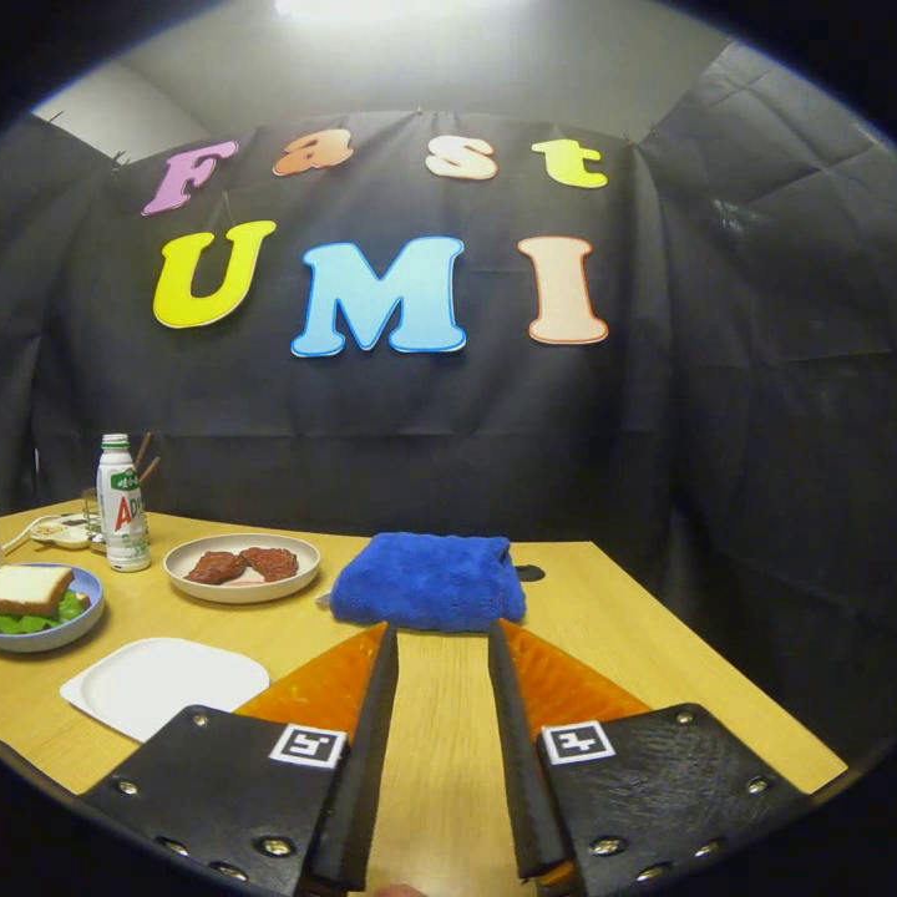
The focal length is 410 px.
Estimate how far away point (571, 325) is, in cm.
72.4
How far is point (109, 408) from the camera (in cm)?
71.7
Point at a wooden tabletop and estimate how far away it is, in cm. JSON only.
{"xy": [444, 735], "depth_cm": 21.2}
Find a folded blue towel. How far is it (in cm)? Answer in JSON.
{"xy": [430, 581], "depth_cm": 37.8}
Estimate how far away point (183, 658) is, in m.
0.250
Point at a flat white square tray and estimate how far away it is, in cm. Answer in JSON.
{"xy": [162, 683], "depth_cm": 20.8}
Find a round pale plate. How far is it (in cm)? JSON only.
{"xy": [242, 568], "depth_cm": 46.9}
